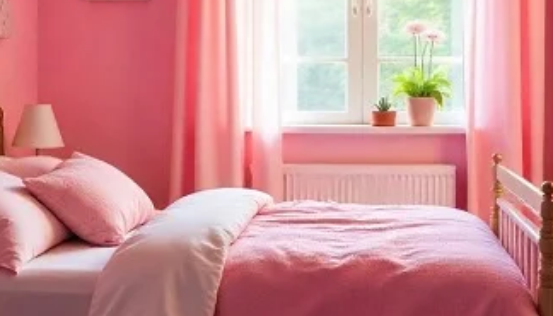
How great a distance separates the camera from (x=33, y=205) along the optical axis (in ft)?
10.5

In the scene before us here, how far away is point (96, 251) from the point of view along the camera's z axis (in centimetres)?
315

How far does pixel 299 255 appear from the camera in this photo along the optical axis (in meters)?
2.80

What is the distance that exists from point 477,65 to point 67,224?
2.30 meters

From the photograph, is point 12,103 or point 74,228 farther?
point 12,103

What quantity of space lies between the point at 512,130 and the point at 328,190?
102 centimetres

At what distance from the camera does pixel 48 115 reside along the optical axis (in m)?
4.28

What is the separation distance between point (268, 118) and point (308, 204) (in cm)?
101

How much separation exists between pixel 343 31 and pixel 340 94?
1.15 feet

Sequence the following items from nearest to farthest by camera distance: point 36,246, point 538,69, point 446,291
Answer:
point 446,291
point 36,246
point 538,69

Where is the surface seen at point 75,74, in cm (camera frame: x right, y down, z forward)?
(-108, -46, 501)

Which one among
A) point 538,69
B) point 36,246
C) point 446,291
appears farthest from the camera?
point 538,69

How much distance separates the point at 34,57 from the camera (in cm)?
496

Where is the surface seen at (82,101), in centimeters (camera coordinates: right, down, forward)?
(-104, -31, 503)

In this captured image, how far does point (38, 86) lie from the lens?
5.03m

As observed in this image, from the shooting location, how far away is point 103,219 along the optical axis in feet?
10.8

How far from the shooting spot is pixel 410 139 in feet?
16.0

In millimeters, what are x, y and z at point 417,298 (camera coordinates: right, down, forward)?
(406, 403, 2591)

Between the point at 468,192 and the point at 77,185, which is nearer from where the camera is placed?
the point at 77,185

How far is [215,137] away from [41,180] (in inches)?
60.3

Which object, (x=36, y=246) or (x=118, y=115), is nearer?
(x=36, y=246)

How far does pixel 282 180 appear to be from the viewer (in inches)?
188

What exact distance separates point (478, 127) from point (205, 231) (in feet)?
7.17
